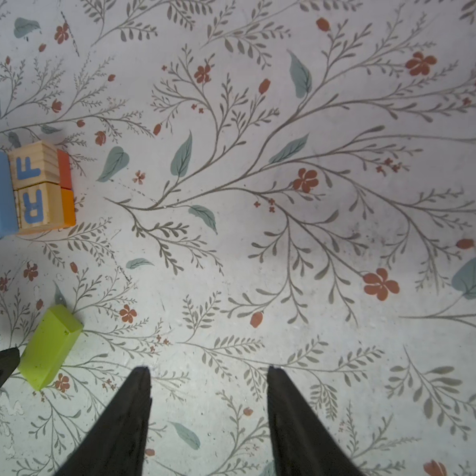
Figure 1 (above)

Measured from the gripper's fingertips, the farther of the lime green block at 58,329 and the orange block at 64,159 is the orange block.
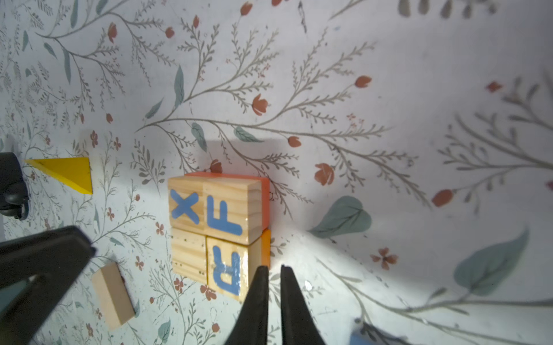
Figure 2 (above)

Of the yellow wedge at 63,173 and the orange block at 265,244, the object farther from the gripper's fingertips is the yellow wedge.
